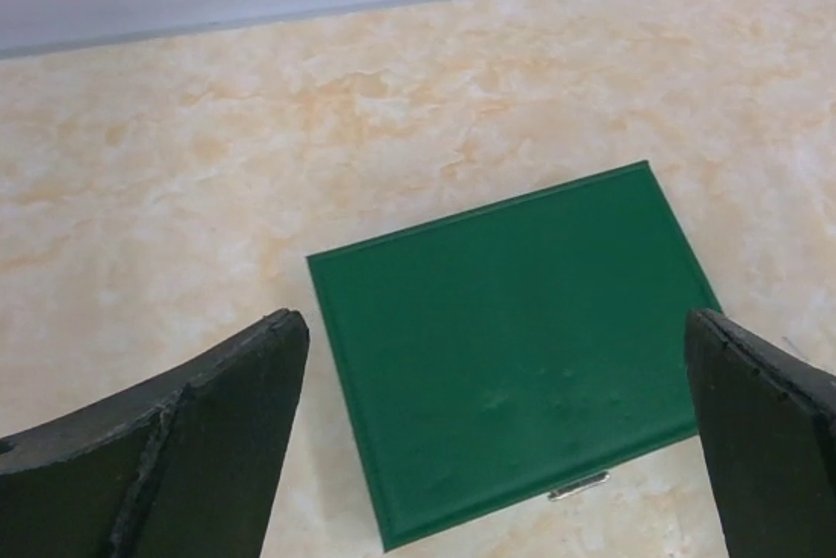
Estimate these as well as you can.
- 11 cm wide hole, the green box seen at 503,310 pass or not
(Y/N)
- N
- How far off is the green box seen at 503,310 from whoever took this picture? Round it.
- 39 cm
